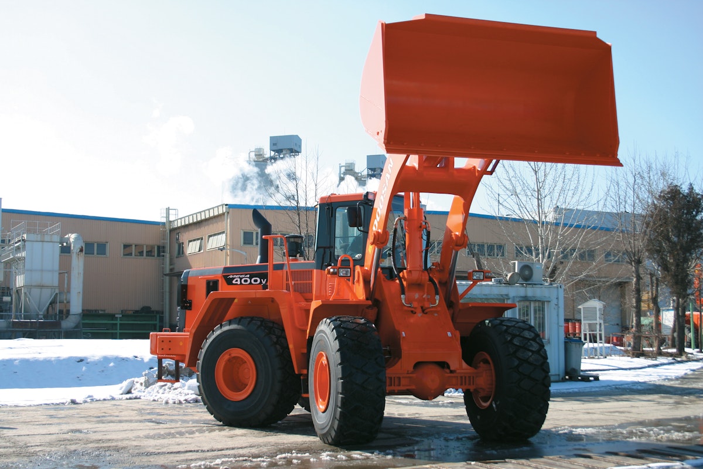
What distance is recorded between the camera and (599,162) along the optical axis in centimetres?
664

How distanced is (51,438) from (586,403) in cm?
963

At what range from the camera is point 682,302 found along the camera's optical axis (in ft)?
100.0

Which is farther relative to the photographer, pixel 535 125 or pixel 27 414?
pixel 27 414

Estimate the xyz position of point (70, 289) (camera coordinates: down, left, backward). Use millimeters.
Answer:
(3885, 19963, -47344)

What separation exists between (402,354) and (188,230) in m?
43.3

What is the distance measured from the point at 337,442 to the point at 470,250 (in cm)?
773

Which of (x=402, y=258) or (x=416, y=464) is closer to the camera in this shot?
(x=416, y=464)

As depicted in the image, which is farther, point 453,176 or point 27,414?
point 27,414

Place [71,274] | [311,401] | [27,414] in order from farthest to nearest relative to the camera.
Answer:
[71,274], [27,414], [311,401]

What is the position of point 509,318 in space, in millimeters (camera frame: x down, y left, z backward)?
(1024, -1923, -8133)

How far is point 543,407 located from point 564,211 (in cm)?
1814

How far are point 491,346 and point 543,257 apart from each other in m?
17.7

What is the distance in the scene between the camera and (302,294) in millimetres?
9148

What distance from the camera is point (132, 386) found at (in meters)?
14.5

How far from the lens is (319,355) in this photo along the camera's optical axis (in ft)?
24.1

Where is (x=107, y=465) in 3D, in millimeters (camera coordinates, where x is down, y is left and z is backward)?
(2193, 2316, -6336)

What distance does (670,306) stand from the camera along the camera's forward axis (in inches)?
1828

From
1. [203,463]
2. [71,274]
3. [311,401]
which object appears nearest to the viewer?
[203,463]

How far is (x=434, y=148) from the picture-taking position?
650 cm

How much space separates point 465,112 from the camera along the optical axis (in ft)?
22.6

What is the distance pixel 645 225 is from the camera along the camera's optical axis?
30.0 meters

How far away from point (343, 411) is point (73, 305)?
3839 centimetres
